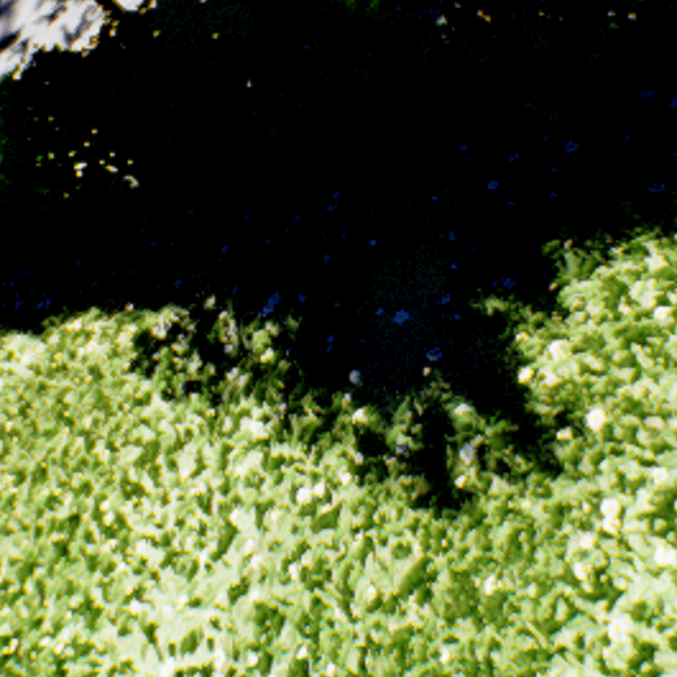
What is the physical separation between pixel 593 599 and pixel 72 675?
3080 millimetres

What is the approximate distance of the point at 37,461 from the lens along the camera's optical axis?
6.71 meters

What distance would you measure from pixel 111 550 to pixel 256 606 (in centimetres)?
141

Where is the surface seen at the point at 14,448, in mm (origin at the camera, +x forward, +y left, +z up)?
(7147, 2768, -857)

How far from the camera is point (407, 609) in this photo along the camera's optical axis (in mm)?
4162

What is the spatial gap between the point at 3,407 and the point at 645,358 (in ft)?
18.8

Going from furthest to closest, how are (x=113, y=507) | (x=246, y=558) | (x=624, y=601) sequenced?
(x=113, y=507) → (x=246, y=558) → (x=624, y=601)

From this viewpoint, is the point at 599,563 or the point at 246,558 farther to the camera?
the point at 246,558

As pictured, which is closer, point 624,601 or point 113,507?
point 624,601

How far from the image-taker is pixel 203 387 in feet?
20.0

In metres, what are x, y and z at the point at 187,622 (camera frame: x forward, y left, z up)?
(4.91, 0.85, -1.49)

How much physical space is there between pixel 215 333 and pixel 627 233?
3.09 metres

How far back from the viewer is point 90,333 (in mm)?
7479

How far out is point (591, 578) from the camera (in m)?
3.69

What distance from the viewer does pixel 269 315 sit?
6088mm

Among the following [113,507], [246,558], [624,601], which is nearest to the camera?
[624,601]

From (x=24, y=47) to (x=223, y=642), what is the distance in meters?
12.7

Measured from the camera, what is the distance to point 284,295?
6.05m

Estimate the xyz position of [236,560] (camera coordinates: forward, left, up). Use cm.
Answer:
(496, 60, -118)

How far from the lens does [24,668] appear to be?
550 centimetres

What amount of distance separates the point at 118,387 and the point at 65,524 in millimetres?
1141

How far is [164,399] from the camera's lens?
6209 mm

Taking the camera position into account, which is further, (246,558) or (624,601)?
(246,558)
